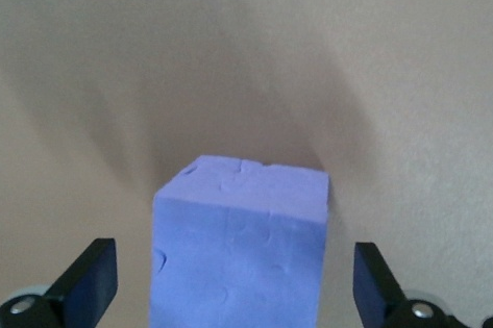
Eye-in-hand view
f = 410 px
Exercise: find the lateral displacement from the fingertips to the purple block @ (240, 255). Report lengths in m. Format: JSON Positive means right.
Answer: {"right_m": 0.003}
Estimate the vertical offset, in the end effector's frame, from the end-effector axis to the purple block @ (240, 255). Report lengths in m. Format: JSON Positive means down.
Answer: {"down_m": -0.016}
